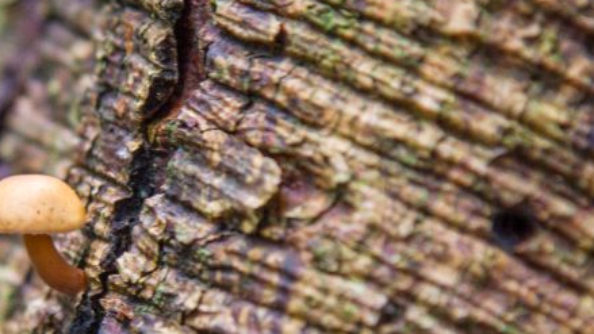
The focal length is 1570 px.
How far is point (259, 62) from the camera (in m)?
0.180
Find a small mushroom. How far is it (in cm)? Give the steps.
Pixel: (38, 223)
Endpoints: (7, 177), (83, 290)
Apparent size = sqrt((83 - 7)^2 + (290 - 177)^2) = 136 px
Real size: about 1.6 cm
Depth = focal length * real size / apparent size = 1570 * 1.6 / 136 = 18.5 cm
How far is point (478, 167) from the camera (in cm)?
17.6
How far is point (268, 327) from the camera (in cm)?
17.8
